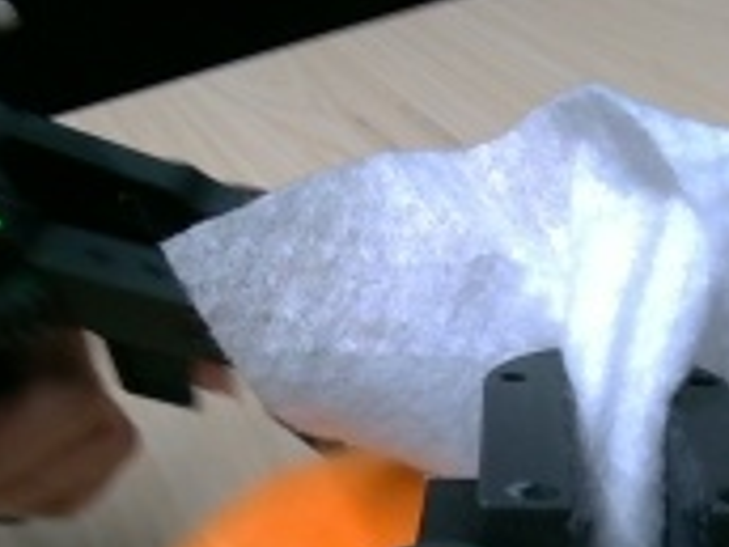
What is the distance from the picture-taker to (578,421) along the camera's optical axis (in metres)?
0.088

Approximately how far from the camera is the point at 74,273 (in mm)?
173

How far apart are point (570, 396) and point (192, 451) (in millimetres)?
232

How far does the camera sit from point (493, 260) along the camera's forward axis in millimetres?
108

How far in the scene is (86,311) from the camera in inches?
7.02

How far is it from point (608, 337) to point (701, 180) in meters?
0.022

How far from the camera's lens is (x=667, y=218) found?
9.7 cm

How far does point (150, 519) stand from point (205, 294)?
184 millimetres

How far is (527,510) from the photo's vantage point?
0.070m

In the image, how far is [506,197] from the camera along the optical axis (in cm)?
11.2

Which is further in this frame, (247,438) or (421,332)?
(247,438)

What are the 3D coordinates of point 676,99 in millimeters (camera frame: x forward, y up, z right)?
(450, 87, 155)

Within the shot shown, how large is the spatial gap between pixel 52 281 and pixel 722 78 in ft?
1.274

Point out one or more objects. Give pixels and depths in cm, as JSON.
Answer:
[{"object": "wipe", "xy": [502, 277], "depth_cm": 10.6}]

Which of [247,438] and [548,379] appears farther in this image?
[247,438]

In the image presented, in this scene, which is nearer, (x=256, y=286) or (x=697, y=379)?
(x=697, y=379)

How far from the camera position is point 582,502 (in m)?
0.083

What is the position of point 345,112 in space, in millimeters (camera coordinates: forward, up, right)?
(490, 82, -7)
